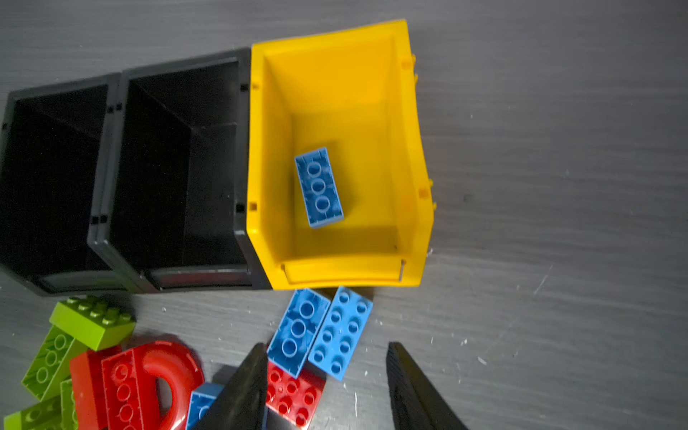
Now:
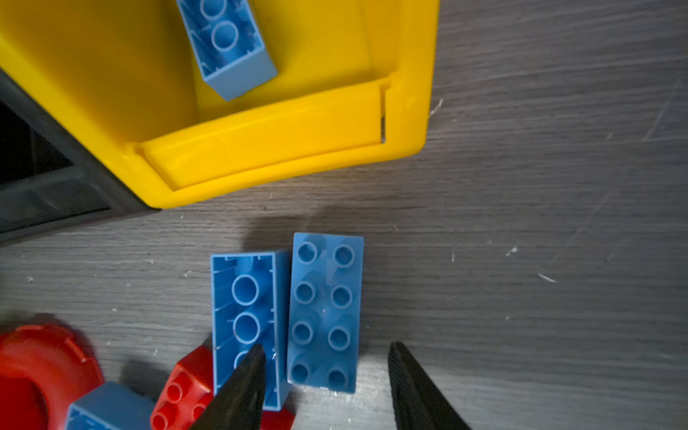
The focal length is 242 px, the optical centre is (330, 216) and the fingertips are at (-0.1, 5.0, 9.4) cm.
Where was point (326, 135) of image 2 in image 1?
[373, 273]
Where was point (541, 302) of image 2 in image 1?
[478, 374]
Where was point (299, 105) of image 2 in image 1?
[363, 261]
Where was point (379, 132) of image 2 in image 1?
[398, 276]
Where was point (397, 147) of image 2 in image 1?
[406, 283]
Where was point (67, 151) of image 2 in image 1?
[249, 260]
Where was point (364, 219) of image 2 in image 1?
[383, 309]
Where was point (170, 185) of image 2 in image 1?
[289, 281]
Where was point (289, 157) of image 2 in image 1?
[352, 278]
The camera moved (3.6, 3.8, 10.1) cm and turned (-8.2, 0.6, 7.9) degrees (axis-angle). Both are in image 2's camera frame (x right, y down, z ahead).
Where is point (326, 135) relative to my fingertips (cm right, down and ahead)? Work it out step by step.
Same point in image 1: (373, 273)
Lens distortion: small, but non-square pixels can throw off triangulation
Estimated depth: about 9.0 cm
Right of the camera: about -0.1 cm
Down from the camera: about -2.8 cm
Offset = (right, down, depth) - fingertips = (-0.1, -2.8, 9.0) - (-0.1, 5.0, 9.4) = (0.0, -7.8, -0.4) cm
Between the fingers? no
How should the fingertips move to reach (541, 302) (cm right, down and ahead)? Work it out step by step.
Same point in image 1: (478, 374)
Lens distortion: small
Without the rotation = (478, 374) rotated by (8.2, -0.6, -7.9) degrees = (481, 309)
Disparity in x = 481 - 541 = -60 px
Pixels from centre = 481 - 330 = 151 px
Depth = (focal length * move right - pixels from centre * move ahead) / disparity = (242 * 3.6 - 151 * 10.1) / (-60) = (871.2 - 1525.1) / (-60) = -653.9 / (-60) = 10.9 cm
Right of the camera: about 9.6 cm
Down from the camera: about 3.7 cm
Offset = (right, down, depth) - fingertips = (9.6, 3.7, 10.9) - (-0.1, 5.0, 9.4) = (9.7, -1.3, 1.5) cm
Between the fingers? no
